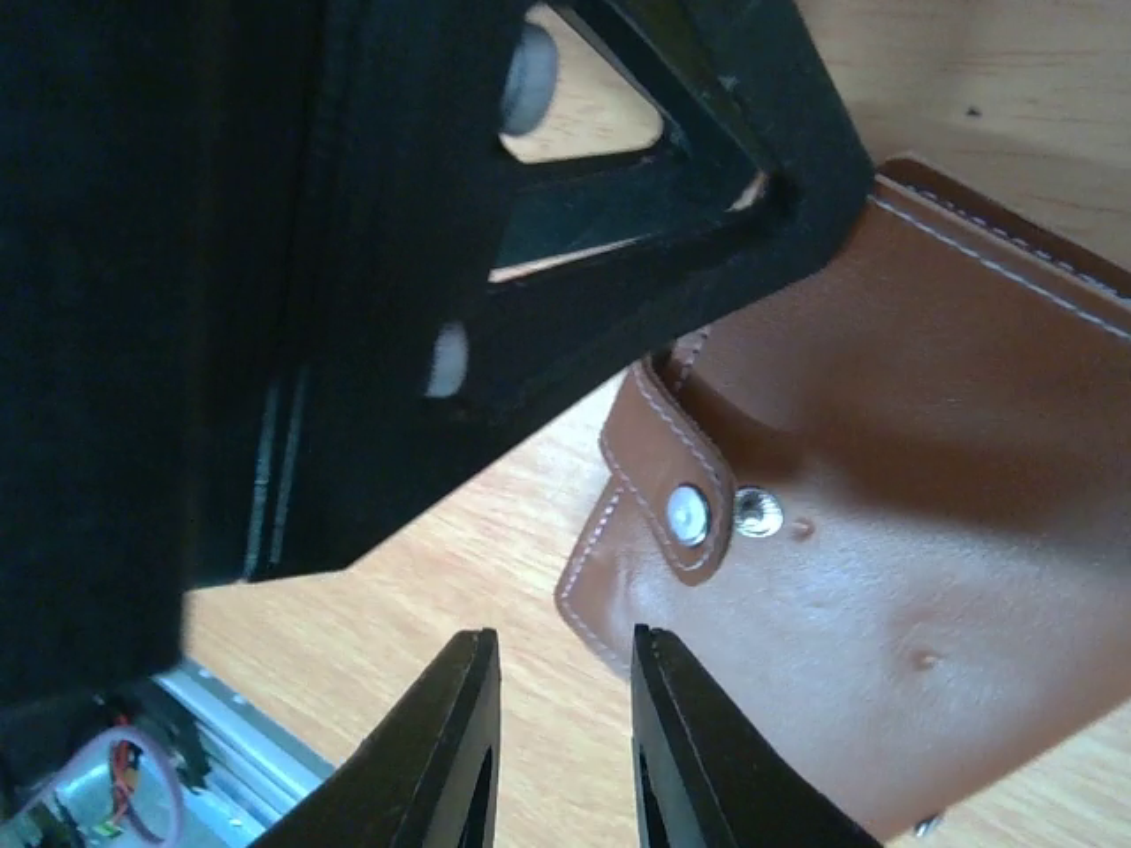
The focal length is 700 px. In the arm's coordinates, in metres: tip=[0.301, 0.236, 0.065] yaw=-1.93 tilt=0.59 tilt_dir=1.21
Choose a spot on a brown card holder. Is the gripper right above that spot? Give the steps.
Brown card holder: pixel (916, 628)
Spot straight below the gripper: (656, 564)
Offset right in the picture ≈ 0.039 m
Offset up in the picture ≈ -0.001 m
Picture right, in the arm's axes = (cos(yaw), sin(yaw)) = (cos(-1.93), sin(-1.93)) = (-0.352, -0.936)
Picture up, in the arm's axes = (-sin(yaw), cos(yaw)) = (0.936, -0.352)
Move = offset right * picture right + offset up * picture up = 0.039 * (-0.352, -0.936) + (-0.001) * (0.936, -0.352) = (-0.015, -0.036) m
New position = tip + move = (0.301, 0.236) + (-0.015, -0.036) = (0.286, 0.200) m
Distance to move = sqrt((-0.015)^2 + (-0.036)^2) = 0.039 m
Lined up (within 0.02 m)? 0.039 >= 0.02, so no
